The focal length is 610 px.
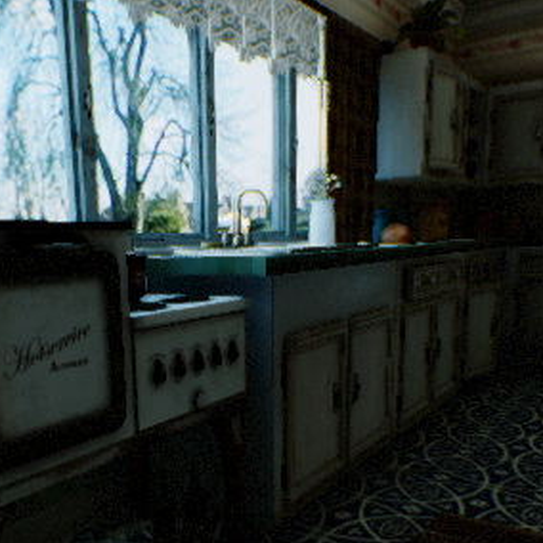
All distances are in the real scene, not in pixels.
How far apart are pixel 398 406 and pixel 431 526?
3.57 ft

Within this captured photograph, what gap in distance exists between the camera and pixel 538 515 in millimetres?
2640

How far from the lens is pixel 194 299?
7.04 feet

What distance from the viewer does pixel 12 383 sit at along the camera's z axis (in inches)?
51.8

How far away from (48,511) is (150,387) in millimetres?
904

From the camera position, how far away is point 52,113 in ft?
227

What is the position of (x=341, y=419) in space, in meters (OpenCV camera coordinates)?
(0.31, 0.70, 2.83)

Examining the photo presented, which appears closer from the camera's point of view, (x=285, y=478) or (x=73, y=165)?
(x=285, y=478)

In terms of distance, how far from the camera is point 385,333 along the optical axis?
3.30m

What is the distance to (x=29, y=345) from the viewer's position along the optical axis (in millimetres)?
1363

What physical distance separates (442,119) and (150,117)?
2830 inches

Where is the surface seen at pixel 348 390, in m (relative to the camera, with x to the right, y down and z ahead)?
(0.35, 0.58, 2.88)

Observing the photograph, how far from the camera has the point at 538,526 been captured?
2.53 metres

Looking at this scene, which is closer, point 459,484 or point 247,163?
point 459,484

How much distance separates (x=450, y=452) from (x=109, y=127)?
73184 mm

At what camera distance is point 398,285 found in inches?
136

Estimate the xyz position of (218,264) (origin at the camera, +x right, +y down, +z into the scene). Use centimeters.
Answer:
(-21, -1, 230)

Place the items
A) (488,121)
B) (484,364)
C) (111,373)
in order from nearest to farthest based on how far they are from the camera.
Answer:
(111,373), (484,364), (488,121)

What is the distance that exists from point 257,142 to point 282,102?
73239mm

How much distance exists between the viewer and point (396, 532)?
95.9 inches

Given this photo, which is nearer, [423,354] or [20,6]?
[423,354]

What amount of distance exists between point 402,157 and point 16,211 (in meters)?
71.1

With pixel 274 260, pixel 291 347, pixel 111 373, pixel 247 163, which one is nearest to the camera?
pixel 111 373
